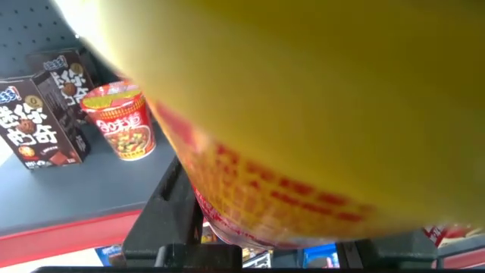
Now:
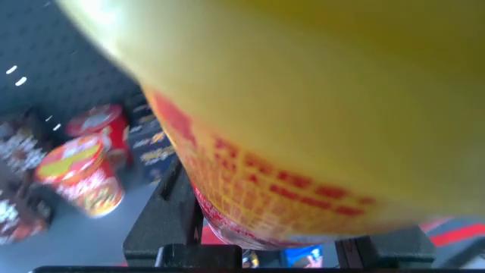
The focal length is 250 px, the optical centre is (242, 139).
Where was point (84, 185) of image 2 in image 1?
[120, 124]
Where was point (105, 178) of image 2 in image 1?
[141, 124]
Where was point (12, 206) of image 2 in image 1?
[52, 133]
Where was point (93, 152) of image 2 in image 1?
[134, 94]
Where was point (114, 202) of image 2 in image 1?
[146, 150]
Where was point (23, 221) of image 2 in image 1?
[61, 150]
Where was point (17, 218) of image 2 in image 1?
[56, 145]
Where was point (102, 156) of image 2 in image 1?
[141, 101]
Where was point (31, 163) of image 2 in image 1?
[79, 98]
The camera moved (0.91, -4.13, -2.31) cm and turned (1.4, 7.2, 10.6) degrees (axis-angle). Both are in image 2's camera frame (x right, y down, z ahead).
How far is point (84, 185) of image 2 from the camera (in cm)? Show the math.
Same point in image 1: (120, 124)
Lens distortion: small
With the camera's turn undone = (120, 124) rotated by (-1.4, -7.2, -10.6) degrees = (78, 157)
Parallax in y = 157 − 185 = -28 px
Pixels from centre = 157 − 139 = 18 px
Depth = (focal length × move down − pixels from centre × move ahead) ÷ parallax = (250 × (-4.13) − 18 × (-2.31)) ÷ (-28) = (-1032.5 − (-41.58)) ÷ (-28) = -990.92 ÷ (-28) = 35.4 cm
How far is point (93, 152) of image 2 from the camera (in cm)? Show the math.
Same point in image 1: (134, 94)
Lens distortion: small
With the camera's turn undone = (134, 94) rotated by (-1.4, -7.2, -10.6) degrees = (88, 122)
Parallax in y = 122 − 152 = -30 px
Pixels from centre = 122 − 139 = -17 px
Depth = (focal length × move down − pixels from centre × move ahead) ÷ parallax = (250 × (-4.13) − (-17) × (-2.31)) ÷ (-30) = (-1032.5 − 39.27) ÷ (-30) = -1071.77 ÷ (-30) = 35.7 cm
